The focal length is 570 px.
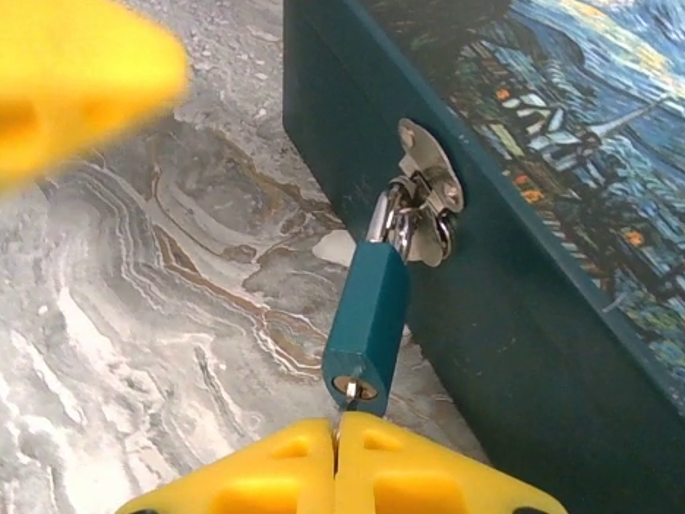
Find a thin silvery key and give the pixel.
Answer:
[349,403]

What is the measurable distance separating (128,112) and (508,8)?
0.09 m

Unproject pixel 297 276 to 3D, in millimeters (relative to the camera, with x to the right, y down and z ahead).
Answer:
(-13, 6, 170)

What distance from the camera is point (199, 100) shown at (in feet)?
0.67

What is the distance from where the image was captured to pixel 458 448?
0.15 meters

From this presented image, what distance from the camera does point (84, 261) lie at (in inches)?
6.53

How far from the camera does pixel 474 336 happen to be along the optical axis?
0.13 metres

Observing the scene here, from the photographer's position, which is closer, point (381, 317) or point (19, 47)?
point (19, 47)

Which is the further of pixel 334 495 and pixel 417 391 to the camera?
pixel 417 391

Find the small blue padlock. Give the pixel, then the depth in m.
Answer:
(369, 319), 0.102 m

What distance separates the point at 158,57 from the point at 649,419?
0.308 ft

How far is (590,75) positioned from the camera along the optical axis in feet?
0.38

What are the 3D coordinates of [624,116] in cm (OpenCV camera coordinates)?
(5.4, -2.7, 10.9)

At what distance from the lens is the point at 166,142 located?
0.628 ft

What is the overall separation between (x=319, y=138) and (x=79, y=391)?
0.10 m

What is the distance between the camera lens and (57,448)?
0.14 meters

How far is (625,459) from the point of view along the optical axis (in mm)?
97

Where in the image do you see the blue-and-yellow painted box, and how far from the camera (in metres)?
[561, 100], 0.110 metres

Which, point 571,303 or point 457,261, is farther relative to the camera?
point 457,261

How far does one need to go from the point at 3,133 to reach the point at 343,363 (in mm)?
66

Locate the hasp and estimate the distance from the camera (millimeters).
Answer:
[429, 191], 118 millimeters
